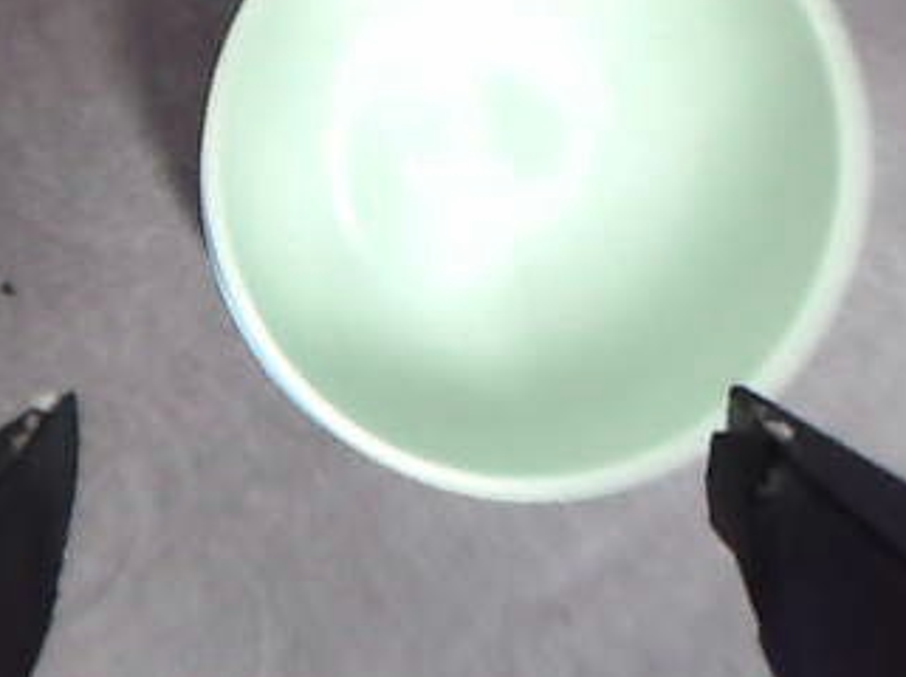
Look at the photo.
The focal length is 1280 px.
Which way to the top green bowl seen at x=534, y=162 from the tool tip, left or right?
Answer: Right, no doubt.
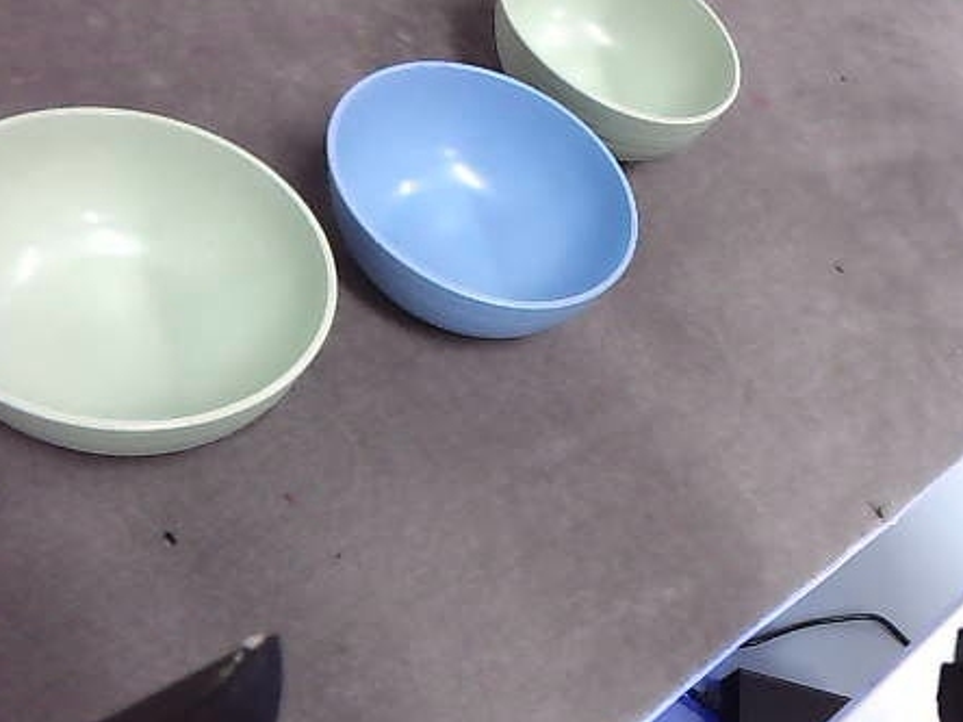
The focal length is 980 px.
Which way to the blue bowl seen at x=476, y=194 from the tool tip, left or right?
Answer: Left, no doubt.
